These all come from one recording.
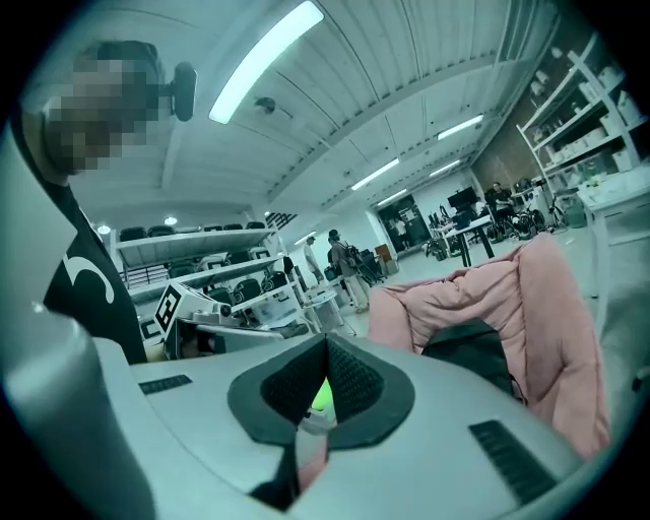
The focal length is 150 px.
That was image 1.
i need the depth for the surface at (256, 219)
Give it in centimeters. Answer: 272 centimetres
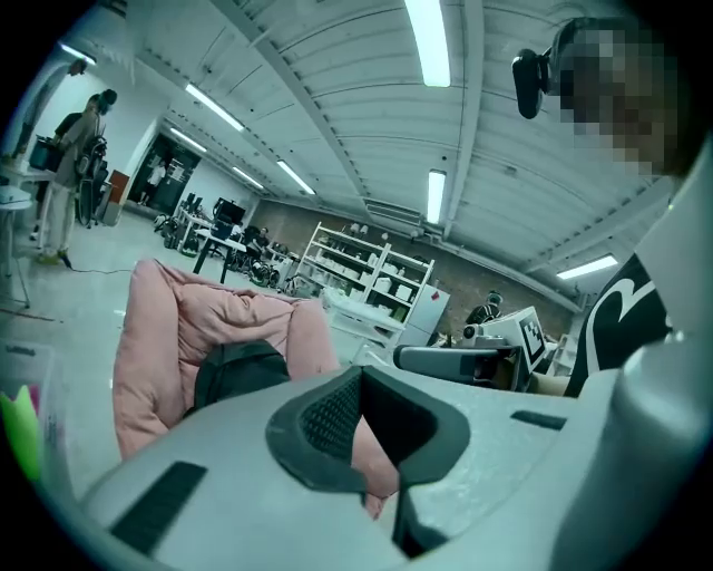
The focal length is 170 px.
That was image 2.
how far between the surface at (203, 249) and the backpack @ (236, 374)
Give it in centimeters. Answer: 266 centimetres
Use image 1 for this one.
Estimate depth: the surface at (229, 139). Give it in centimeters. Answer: 148 centimetres
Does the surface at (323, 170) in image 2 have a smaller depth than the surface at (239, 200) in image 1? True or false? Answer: False
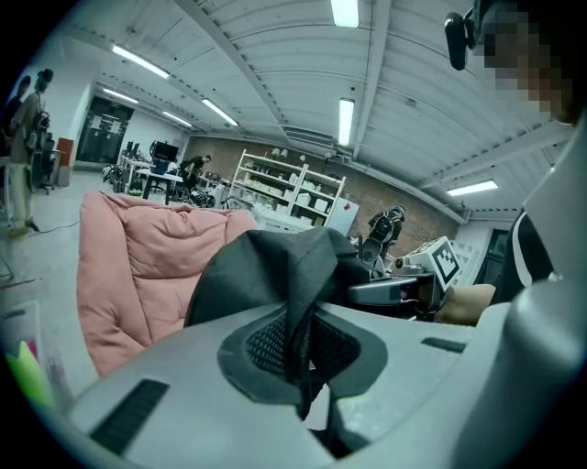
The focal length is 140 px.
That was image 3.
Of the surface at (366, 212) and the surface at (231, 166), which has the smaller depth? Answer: The surface at (366, 212)
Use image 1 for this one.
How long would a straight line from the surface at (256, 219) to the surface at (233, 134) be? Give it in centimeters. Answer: 153 centimetres
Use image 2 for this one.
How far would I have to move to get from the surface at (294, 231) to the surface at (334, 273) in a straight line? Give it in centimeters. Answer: 217 centimetres
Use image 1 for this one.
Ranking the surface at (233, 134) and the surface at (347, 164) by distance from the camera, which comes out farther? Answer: The surface at (347, 164)
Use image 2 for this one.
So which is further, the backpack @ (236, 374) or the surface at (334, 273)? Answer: The surface at (334, 273)
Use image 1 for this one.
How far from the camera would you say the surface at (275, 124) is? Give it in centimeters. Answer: 157 centimetres
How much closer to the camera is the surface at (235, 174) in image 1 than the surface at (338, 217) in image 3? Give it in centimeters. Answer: 113 centimetres
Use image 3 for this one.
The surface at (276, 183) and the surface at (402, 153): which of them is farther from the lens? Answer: The surface at (276, 183)
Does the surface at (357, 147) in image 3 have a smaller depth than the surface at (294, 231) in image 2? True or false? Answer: True
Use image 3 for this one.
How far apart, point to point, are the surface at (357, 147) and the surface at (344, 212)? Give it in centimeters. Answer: 155 centimetres
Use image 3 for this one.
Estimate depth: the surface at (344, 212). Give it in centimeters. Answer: 319 centimetres
